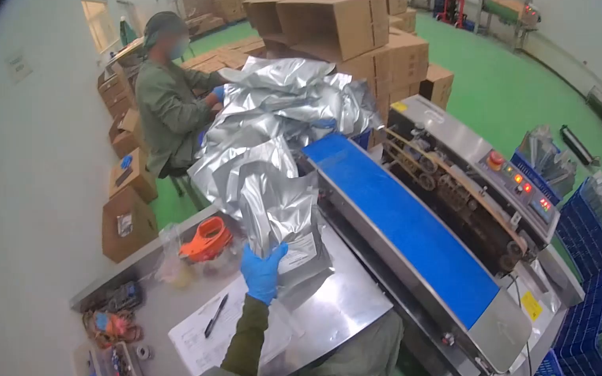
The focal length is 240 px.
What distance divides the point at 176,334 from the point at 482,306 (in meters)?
0.796

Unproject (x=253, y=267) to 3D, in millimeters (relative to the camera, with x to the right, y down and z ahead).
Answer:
(-96, 158, 465)

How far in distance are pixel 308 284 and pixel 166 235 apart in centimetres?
42.0

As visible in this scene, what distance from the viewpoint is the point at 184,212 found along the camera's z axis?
1.514 meters

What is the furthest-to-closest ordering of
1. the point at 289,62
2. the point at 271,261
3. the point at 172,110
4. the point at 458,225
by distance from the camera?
the point at 172,110 → the point at 289,62 → the point at 458,225 → the point at 271,261

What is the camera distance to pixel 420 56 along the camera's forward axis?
1.115m

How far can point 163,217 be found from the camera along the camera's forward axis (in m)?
1.531

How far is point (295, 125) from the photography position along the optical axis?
0.803 metres

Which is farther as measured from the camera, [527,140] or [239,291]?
[527,140]

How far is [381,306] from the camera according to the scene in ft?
1.789

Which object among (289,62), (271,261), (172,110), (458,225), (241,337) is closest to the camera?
(241,337)

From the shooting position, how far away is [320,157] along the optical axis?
0.670m

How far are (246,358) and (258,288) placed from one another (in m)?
0.146

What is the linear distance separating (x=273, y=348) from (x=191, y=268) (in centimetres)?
35.7

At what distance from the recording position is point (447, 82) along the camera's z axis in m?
1.402

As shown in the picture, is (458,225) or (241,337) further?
(458,225)

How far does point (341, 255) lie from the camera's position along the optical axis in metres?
0.652

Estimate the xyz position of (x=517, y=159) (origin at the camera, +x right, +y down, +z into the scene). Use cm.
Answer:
(134.1, -22.7, 106.7)

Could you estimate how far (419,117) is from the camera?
1.856ft

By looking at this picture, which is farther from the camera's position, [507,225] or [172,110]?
[172,110]

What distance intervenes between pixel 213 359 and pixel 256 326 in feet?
0.849

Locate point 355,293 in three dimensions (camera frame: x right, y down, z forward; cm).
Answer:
(13.9, 27.1, 57.6)

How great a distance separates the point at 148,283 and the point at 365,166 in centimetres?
78.5
